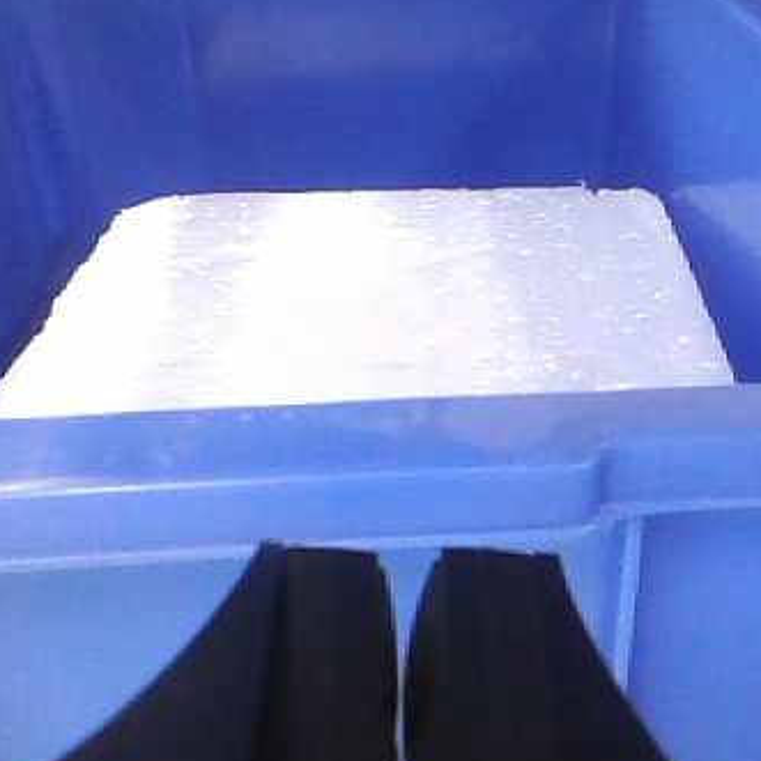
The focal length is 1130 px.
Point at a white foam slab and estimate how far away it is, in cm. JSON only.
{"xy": [378, 300], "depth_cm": 42.5}
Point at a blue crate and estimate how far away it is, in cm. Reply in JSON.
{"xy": [240, 483], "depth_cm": 17.2}
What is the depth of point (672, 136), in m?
0.51
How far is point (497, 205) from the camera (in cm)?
49.6
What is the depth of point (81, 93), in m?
0.63
